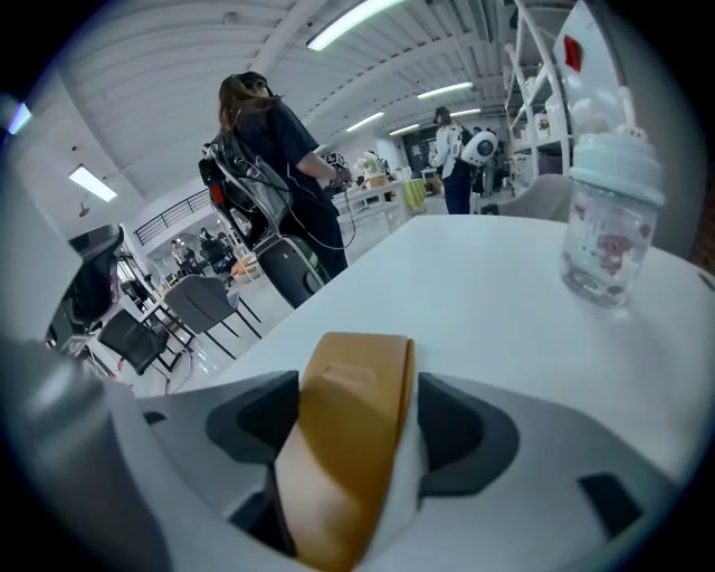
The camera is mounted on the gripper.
How far does point (242,342) lie from the point of view of this shot?
5.2 feet
Checking: how far is point (373,299) from my camera right now?
0.7 feet
For my depth test, please say which of point (420,207) and point (248,316) is the farther object.
Point (420,207)
Along the viewing direction, how far away is point (348,318)?
0.6 feet
